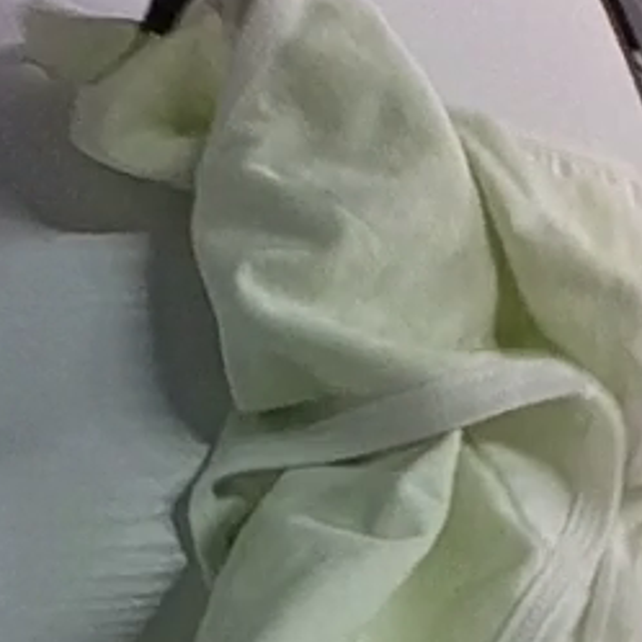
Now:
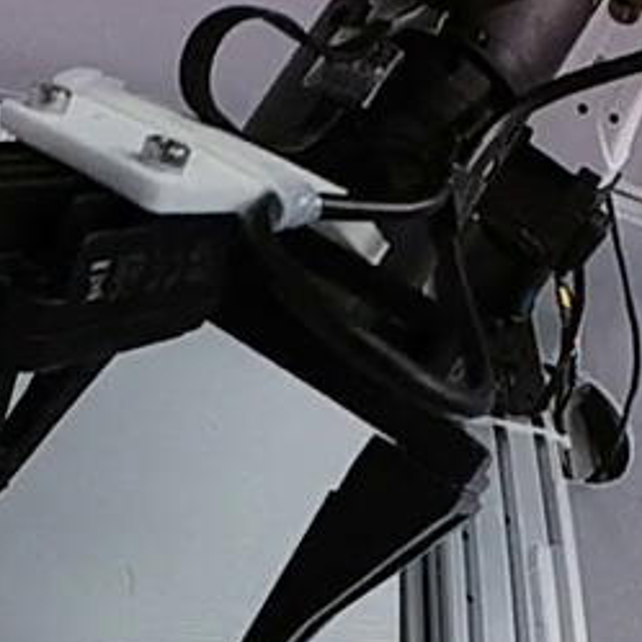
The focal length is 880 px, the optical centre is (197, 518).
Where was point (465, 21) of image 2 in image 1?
out of view
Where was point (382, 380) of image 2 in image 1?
moved
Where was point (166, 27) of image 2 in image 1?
out of view
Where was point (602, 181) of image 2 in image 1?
out of view
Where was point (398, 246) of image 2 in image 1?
out of view
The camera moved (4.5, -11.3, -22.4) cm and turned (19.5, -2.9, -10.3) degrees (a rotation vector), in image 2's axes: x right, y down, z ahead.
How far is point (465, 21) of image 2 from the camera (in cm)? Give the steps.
Same point in image 1: out of view, so can't triangulate
Depth ≈ 15.8 cm
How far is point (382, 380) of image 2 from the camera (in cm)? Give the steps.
Same point in image 1: it moved, so can't triangulate
Depth ≈ 15.9 cm
